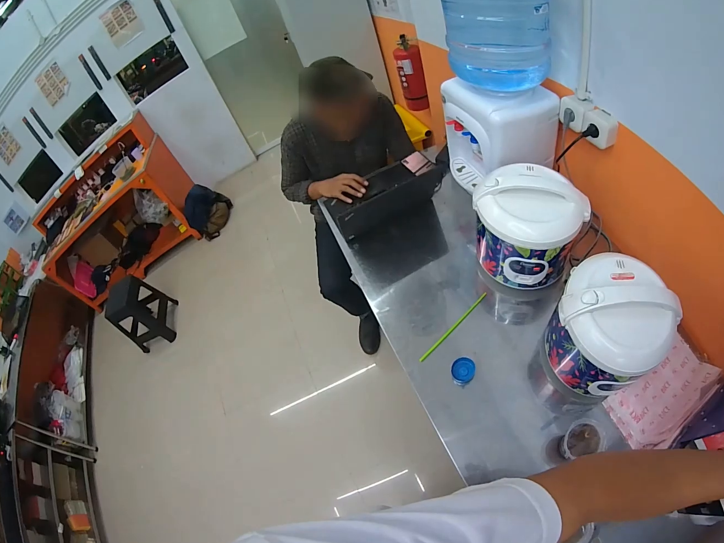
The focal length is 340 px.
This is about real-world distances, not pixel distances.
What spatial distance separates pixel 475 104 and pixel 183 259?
98.49 inches

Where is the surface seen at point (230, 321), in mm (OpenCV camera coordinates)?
(-802, 292, 1933)

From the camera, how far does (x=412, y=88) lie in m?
1.37

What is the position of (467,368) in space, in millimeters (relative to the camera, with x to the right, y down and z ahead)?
(236, 215, 707)

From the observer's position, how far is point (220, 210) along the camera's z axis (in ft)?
7.84

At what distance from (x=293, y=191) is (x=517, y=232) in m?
0.88

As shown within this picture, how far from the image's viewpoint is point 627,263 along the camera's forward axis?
50.7 cm

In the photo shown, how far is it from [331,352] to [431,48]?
1488 mm

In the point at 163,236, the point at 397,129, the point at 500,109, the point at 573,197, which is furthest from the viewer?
the point at 163,236

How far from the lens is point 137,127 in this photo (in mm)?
1918

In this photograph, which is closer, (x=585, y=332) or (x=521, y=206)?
(x=585, y=332)

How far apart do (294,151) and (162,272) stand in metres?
2.02

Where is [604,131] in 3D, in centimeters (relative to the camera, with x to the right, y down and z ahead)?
(55.7, -34.6, 59.1)

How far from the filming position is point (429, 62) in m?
1.15

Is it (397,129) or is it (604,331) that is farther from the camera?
(397,129)

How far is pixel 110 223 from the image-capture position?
7.956 ft

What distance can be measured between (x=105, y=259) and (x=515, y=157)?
3290 mm

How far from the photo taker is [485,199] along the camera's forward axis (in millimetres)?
689

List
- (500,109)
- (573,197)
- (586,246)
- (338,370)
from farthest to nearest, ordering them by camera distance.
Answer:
(338,370), (586,246), (500,109), (573,197)

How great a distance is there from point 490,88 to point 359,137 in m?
0.58

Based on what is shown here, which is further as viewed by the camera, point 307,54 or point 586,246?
point 307,54

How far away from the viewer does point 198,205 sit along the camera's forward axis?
2.30m

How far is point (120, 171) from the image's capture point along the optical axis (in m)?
1.89
